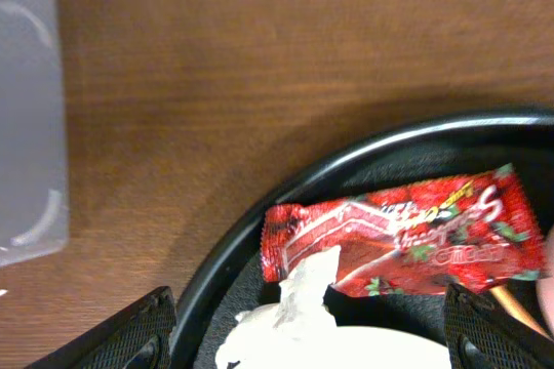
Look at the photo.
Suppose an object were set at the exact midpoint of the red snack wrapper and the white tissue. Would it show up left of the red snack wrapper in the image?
yes

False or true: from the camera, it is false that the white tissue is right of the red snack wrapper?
true

